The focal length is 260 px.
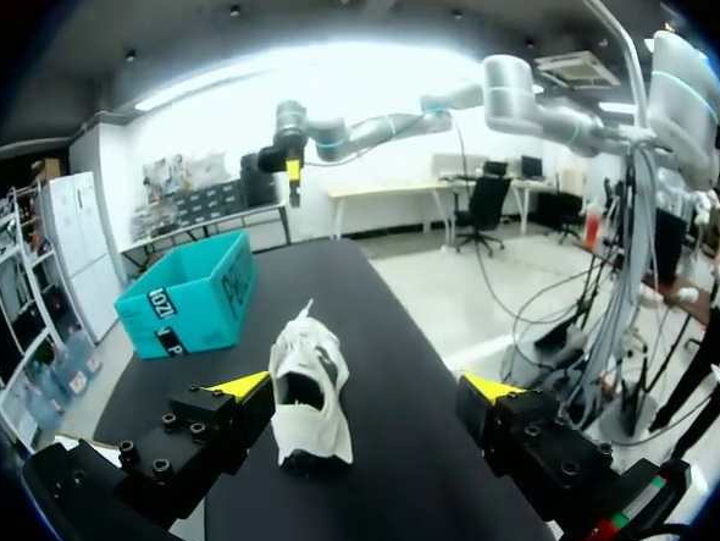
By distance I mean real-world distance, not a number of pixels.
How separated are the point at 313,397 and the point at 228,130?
3.39 meters

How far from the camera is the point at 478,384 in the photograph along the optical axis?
3.36 inches

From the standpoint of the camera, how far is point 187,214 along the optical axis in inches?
97.84

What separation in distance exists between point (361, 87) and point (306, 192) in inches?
62.44

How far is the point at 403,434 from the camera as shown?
0.28m

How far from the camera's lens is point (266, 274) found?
82.1cm

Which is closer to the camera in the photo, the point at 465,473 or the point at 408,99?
the point at 465,473

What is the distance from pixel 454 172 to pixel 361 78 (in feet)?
6.16

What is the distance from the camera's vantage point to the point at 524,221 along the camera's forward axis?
3.31 m

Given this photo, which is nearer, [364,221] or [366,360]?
[366,360]

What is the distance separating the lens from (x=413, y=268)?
262.5cm

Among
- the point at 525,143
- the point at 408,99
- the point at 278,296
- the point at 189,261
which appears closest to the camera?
the point at 278,296

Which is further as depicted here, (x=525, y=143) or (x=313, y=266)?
(x=525, y=143)

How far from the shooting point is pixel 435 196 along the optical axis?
9.774ft

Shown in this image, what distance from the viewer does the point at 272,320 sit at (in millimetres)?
561

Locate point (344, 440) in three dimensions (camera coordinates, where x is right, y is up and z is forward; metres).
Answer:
(-0.020, -0.201, 0.259)

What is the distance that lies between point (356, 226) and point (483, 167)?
72.41 inches

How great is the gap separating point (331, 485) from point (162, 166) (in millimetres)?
3853

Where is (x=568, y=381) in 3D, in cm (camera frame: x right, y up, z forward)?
(83.9, -44.1, 71.5)

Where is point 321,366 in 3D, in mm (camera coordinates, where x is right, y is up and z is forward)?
(-47, -116, 294)

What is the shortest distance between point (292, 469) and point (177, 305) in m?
0.37

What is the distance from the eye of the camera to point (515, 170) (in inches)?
140.36

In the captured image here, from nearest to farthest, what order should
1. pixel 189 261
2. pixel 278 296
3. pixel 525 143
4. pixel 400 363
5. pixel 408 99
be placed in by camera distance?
pixel 400 363 → pixel 278 296 → pixel 189 261 → pixel 408 99 → pixel 525 143
